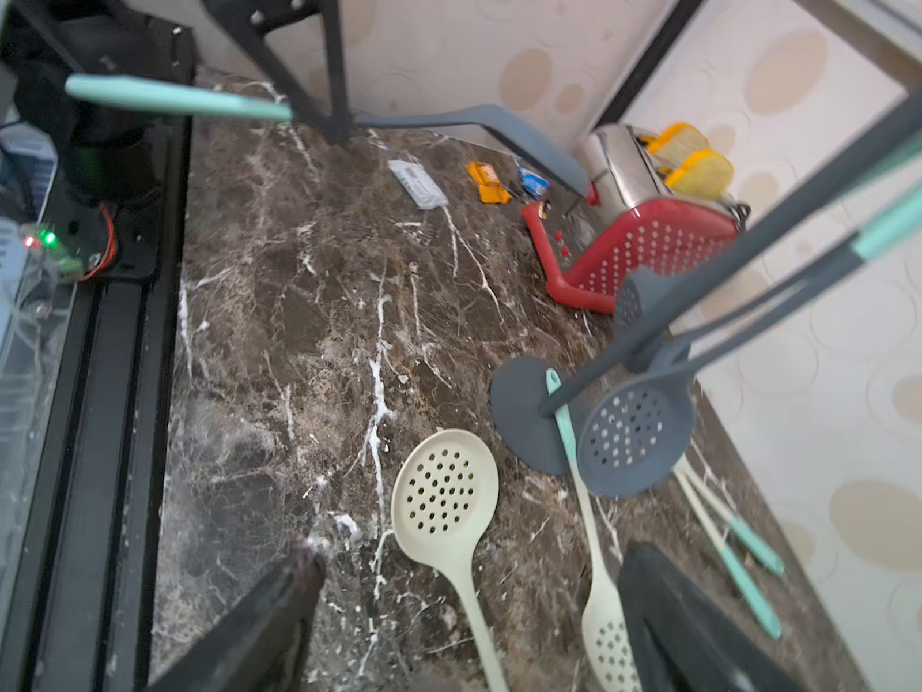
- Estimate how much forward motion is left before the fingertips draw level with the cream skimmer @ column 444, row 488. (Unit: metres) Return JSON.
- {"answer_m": 0.185}
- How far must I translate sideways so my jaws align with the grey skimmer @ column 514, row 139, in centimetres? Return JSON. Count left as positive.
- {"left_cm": -2.4}
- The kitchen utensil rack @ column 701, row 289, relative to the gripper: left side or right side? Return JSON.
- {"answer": "right"}
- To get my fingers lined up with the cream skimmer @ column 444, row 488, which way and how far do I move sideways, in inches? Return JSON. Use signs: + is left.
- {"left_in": 1.1}
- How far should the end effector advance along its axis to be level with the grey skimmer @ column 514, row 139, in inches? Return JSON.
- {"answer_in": 8.5}
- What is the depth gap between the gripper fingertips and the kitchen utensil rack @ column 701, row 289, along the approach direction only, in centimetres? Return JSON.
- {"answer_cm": 21.1}
